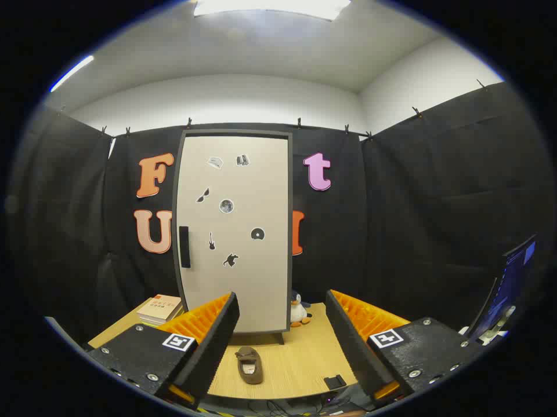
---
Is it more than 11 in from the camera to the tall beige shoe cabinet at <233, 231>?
yes
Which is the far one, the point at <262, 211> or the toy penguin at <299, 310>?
the toy penguin at <299, 310>
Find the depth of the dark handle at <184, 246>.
19.1 in
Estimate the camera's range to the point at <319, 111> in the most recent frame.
59.3 in
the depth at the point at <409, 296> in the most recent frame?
31.2 in
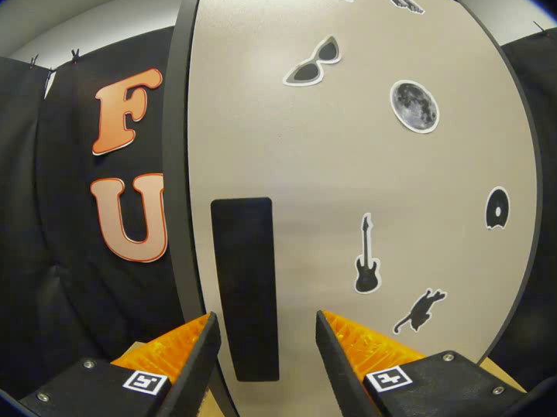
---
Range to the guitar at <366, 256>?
6.4 in
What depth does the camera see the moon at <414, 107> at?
6.0 in
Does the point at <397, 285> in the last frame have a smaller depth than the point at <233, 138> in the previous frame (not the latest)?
yes
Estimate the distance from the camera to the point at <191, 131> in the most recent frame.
5.7 in
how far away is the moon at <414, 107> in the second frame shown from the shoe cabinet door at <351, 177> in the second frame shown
3.2 in
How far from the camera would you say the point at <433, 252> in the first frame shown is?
28.9 in
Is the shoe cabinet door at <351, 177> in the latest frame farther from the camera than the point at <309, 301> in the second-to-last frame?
no
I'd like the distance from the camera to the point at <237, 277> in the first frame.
21.0 in
